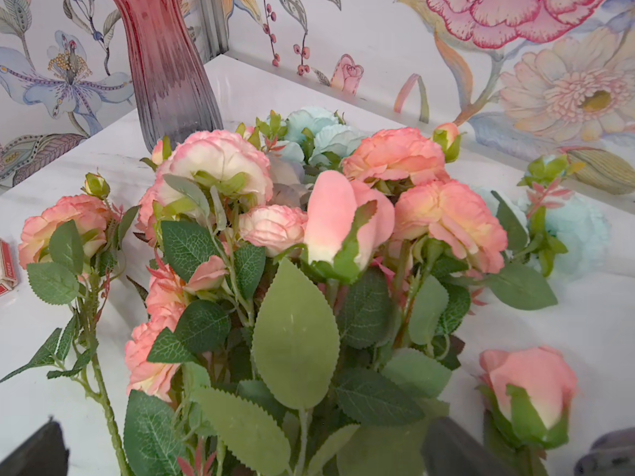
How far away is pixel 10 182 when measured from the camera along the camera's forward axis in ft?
1.551

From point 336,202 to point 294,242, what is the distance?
0.037 m

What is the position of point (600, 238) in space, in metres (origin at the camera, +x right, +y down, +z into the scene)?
(0.201, 0.001, 0.317)

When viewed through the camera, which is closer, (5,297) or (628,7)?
(5,297)

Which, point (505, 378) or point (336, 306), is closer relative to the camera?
point (336, 306)

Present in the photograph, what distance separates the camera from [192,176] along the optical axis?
0.722 feet

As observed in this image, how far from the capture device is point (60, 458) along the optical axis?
7.7 centimetres

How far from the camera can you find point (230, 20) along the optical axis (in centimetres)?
62.8

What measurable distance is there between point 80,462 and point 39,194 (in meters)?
0.327

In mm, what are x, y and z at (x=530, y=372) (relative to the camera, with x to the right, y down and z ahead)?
(129, 79, 261)

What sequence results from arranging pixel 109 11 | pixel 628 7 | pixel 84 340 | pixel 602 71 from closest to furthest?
1. pixel 84 340
2. pixel 628 7
3. pixel 602 71
4. pixel 109 11

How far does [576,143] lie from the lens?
44.2cm

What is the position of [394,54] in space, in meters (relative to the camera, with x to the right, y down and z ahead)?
(0.091, -0.218, 0.496)

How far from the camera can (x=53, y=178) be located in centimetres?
43.1

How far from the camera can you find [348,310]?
0.221m

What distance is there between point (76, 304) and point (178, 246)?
0.120m

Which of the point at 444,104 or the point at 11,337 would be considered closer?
the point at 11,337

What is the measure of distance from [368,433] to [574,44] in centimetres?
38.0

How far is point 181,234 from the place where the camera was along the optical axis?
0.231m

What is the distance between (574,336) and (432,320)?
0.508 ft

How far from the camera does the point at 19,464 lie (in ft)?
0.213

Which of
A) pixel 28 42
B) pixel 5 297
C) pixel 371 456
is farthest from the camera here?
pixel 28 42

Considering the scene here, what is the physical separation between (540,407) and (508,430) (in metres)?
0.024
